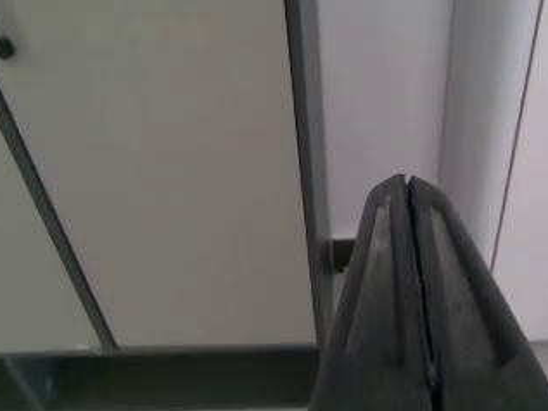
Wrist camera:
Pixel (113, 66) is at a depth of 47.0 cm.
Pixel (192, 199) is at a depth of 54.1 cm.
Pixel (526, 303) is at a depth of 59.6 cm.
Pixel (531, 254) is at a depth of 55.3 cm.
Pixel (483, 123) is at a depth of 51.7 cm.
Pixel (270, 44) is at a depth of 44.9 cm.
